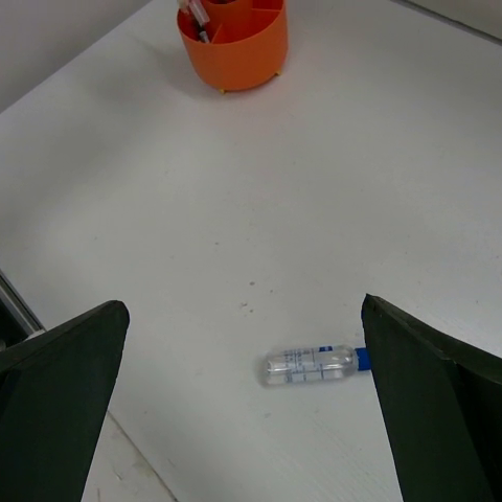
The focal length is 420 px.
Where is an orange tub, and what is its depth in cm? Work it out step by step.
Pixel: (243, 56)
Opposite edges: (185, 46), (287, 46)
Size in pixels = 287 - 185 = 102 px
Physical size ~ 13.9 cm
Depth = focal length * physical size / size in pixels = 420 * 13.9 / 102 = 57.2 cm
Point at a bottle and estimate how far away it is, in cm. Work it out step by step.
Pixel: (332, 361)
Opposite edges: (315, 348), (318, 380)
Size in pixels = sqrt((318 - 315)**2 + (380 - 348)**2) = 32 px
Physical size ~ 3.3 cm
Depth = focal length * physical size / size in pixels = 420 * 3.3 / 32 = 43.3 cm
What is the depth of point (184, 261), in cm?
50.1
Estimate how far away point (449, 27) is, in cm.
60.4
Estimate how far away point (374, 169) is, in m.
0.52
